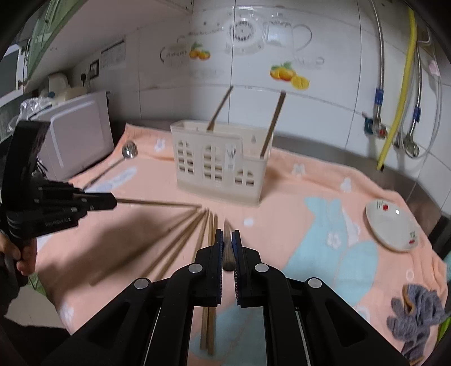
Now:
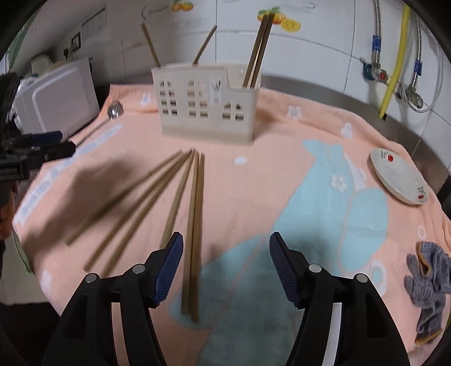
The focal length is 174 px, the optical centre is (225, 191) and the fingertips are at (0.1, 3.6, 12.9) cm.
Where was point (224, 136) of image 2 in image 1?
[235, 197]
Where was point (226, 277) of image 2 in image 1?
[236, 323]
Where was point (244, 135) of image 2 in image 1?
[253, 198]
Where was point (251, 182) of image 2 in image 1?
[258, 243]
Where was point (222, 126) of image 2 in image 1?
[234, 189]
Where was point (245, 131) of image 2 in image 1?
[254, 194]
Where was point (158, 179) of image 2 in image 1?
[177, 237]
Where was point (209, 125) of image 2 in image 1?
[222, 187]
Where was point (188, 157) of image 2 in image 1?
[203, 217]
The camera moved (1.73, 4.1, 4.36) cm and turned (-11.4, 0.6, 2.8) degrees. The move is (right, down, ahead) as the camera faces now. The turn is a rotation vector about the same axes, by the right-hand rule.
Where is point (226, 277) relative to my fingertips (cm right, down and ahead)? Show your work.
Match in image 1: (236, 323)
Lens distortion: too large to triangulate
Depth by eye ≈ 15.2 cm
Right of the camera ≈ 0.2 cm
Down from the camera ≈ 8.3 cm
From the fingertips = (right, down, depth) − fingertips = (0.2, 8.3, 15.2) − (0.1, 3.6, 12.9) = (0.1, 4.7, 2.3) cm
Between the fingers? no
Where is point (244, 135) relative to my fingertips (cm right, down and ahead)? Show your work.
Match in image 1: (253, 198)
Lens distortion: too large to triangulate
Depth by eye ≈ 29.5 cm
Right of the camera ≈ 3.4 cm
Down from the camera ≈ -9.9 cm
From the fingertips = (right, down, depth) − fingertips = (3.4, -9.9, 29.5) − (0.1, 3.6, 12.9) = (3.3, -13.5, 16.6) cm
Between the fingers? no
